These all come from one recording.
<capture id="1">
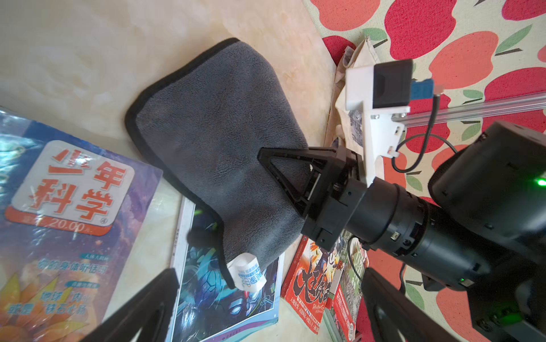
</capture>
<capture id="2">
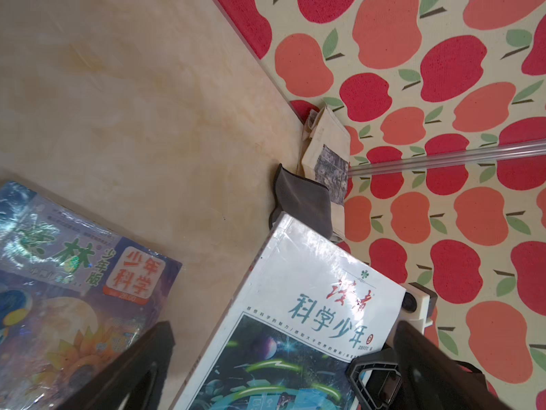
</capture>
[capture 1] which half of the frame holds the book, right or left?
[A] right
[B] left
B
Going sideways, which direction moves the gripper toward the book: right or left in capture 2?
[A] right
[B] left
B
